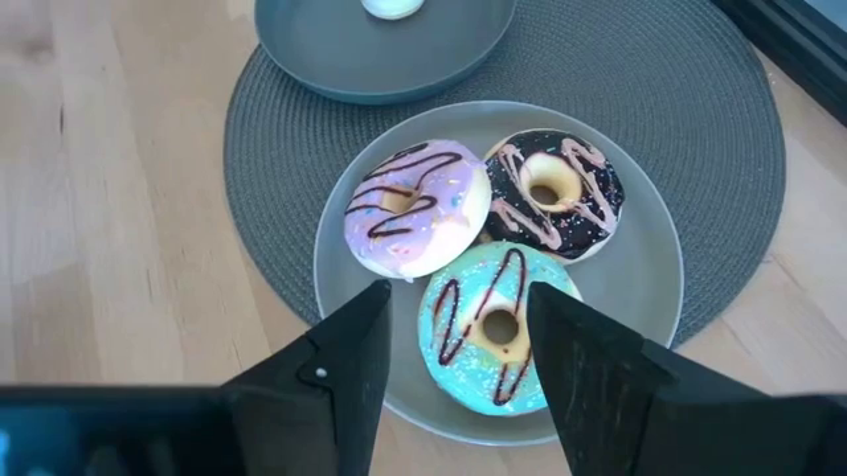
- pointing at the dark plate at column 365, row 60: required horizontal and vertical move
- Left by 5.3 cm; up by 6.8 cm.
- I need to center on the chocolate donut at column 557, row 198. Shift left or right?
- Right.
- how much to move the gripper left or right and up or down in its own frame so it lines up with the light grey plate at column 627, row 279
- Right by 10.1 cm; down by 4.7 cm.
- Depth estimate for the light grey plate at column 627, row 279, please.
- 23.4 cm.
